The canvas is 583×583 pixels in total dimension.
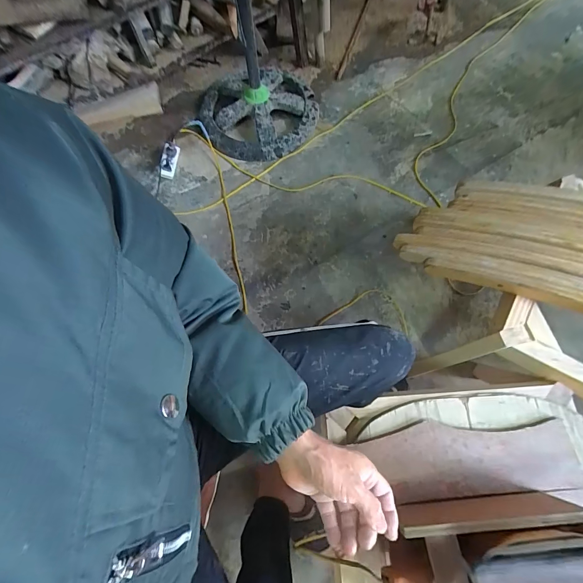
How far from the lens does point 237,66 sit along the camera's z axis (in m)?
1.367

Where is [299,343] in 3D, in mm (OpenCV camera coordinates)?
(12, 79, 502)

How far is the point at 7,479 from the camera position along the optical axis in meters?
0.117

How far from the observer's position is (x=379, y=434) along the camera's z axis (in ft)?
1.886

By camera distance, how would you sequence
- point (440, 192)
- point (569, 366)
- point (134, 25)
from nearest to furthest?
point (569, 366) → point (134, 25) → point (440, 192)

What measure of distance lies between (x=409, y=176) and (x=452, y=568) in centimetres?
119.7

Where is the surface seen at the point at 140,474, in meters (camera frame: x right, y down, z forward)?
(-0.076, 0.092, 0.165)

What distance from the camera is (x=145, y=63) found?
1.152 meters

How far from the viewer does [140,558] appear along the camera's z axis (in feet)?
0.519

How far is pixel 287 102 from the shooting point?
1222mm

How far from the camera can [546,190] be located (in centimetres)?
72.9

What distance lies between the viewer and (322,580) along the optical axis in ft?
2.723

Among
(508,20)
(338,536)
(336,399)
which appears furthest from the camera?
(508,20)

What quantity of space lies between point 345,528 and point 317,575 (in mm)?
639

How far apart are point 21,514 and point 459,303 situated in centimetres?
114.4

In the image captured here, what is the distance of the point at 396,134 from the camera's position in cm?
135.4

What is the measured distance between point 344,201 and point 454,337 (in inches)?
23.55

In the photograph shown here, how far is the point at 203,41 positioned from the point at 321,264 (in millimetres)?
932

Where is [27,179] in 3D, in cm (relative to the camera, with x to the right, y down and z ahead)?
(-12.8, -5.4, 15.8)

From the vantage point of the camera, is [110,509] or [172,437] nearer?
[110,509]

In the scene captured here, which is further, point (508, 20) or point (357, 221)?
point (508, 20)

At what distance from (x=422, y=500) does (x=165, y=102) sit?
5.062ft
